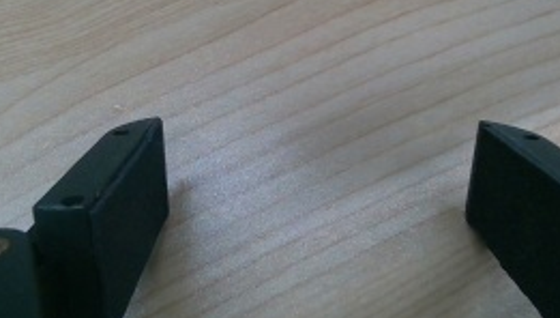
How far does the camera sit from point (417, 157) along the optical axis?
0.115 m

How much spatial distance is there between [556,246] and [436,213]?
0.042m

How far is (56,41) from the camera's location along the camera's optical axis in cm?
12.7

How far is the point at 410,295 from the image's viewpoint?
0.102 m

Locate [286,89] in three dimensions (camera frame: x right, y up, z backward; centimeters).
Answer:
(0.2, 1.9, -12.3)

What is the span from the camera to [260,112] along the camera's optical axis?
120 millimetres

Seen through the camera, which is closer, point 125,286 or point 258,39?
point 125,286

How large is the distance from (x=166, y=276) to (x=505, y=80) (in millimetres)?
100

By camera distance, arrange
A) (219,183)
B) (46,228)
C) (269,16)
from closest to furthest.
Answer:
(46,228)
(219,183)
(269,16)

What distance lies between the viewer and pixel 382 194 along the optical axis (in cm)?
11.1

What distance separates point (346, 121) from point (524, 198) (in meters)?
0.052

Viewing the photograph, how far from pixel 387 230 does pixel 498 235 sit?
27 mm

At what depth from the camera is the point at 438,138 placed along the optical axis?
0.386 ft

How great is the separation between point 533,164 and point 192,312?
7.1cm

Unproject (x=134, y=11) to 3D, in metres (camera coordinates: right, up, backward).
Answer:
(-0.043, 0.043, -0.132)

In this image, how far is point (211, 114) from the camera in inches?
4.69

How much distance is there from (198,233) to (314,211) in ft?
0.088

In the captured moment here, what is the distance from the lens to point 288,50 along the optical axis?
0.419 ft

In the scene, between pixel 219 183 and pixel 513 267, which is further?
pixel 219 183

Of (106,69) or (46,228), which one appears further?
(106,69)

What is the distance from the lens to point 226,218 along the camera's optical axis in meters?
0.108

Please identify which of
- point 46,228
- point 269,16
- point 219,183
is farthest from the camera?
point 269,16

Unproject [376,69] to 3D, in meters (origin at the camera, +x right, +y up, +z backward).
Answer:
(0.026, 0.024, -0.126)
